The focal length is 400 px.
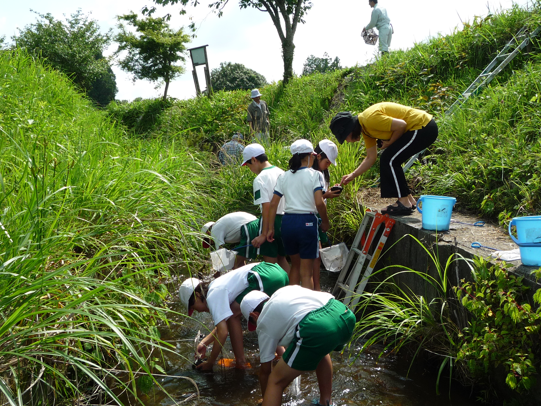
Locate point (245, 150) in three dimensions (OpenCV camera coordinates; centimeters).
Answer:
(-26, -56, 428)

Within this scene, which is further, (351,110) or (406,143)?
(351,110)

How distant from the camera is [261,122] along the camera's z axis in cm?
972

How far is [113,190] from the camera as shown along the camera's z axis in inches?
126

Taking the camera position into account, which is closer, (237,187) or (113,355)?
(113,355)

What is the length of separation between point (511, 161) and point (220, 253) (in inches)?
121

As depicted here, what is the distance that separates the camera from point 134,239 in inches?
119

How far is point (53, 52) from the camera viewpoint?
16.8 meters

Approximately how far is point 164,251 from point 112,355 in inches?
41.9

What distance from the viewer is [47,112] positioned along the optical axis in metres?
4.96

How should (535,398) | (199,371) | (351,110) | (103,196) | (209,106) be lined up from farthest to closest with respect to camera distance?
(209,106) → (351,110) → (199,371) → (103,196) → (535,398)

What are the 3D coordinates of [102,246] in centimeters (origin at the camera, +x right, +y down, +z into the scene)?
(-119, 31, 283)

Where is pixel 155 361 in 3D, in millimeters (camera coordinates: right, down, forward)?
(-962, 1326, 3342)

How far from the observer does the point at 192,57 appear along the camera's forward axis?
15445mm

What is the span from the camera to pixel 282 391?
2.37 metres

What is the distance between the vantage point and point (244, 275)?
304cm

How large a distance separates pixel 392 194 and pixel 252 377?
7.12ft

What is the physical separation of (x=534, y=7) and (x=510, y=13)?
1.38 feet

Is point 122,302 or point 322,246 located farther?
point 322,246

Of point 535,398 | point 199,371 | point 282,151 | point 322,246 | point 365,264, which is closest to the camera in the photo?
point 535,398

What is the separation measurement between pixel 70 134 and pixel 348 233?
345cm

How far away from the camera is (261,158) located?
4.32 metres

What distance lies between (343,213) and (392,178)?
1.12 meters
